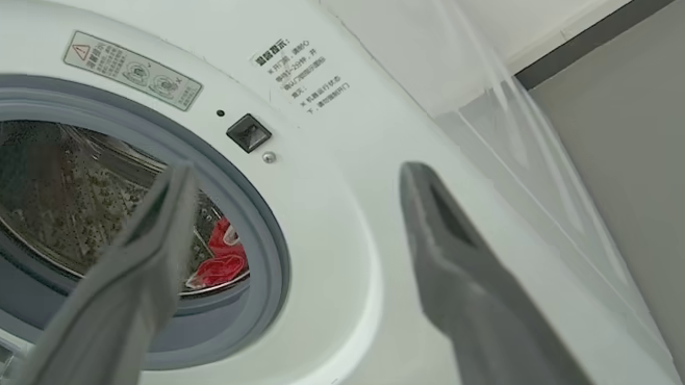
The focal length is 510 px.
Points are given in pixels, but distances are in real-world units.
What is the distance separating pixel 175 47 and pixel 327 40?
0.09 m

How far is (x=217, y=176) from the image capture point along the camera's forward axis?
13.71 inches

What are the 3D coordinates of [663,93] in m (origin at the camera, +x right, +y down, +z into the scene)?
(0.453, -0.142, 0.748)

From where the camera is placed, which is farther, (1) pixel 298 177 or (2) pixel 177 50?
(1) pixel 298 177

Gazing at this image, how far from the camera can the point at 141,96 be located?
308 millimetres

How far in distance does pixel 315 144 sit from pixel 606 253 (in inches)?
15.39

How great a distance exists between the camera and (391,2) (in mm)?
384

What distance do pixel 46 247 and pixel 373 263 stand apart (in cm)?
41.1

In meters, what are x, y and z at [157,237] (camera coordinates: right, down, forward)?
(-0.032, 0.008, 0.087)

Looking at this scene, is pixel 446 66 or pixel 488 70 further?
pixel 488 70

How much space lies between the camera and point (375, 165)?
31.4 centimetres

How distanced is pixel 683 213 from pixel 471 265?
0.66 meters

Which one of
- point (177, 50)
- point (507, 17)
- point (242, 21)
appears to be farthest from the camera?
point (507, 17)

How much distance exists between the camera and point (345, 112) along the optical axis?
0.29 m

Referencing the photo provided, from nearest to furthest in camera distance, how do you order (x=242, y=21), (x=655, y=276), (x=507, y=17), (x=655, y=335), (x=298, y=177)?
(x=242, y=21)
(x=298, y=177)
(x=655, y=335)
(x=655, y=276)
(x=507, y=17)

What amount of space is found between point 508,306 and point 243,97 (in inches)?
10.04

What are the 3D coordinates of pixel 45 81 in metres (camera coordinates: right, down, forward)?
(-0.190, -0.070, 0.302)

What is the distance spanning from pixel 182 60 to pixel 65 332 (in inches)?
9.72

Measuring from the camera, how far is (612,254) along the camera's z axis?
1.962 feet

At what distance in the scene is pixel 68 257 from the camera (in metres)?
0.58

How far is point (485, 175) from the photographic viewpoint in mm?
326

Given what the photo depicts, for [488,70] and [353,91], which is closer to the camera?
[353,91]

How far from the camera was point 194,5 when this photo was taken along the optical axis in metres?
0.25
